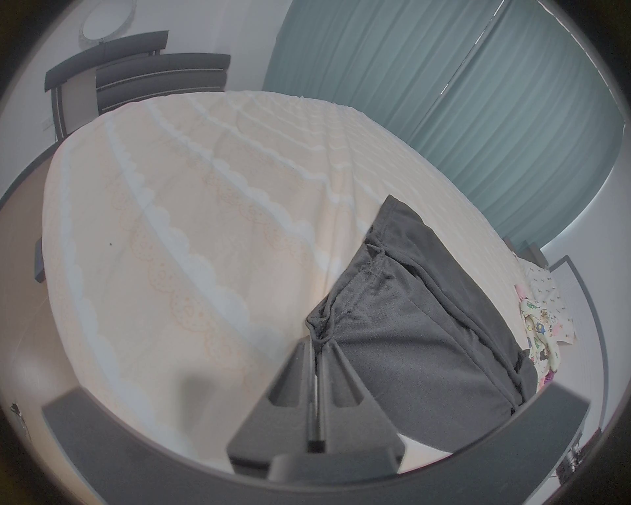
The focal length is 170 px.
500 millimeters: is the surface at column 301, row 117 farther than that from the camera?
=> No.
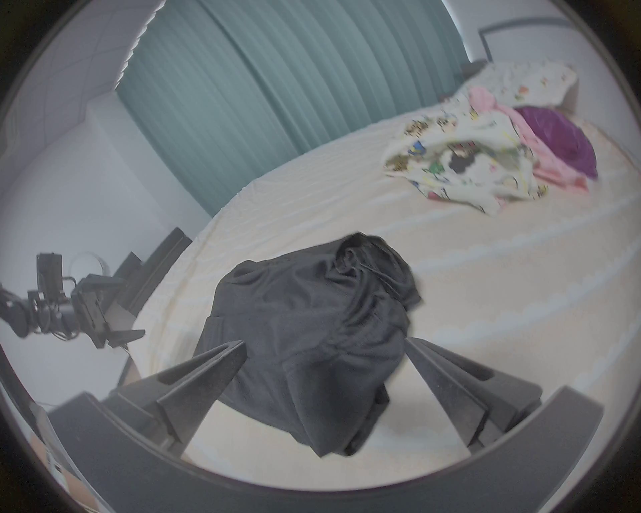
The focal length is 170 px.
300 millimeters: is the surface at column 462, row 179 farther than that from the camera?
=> No.
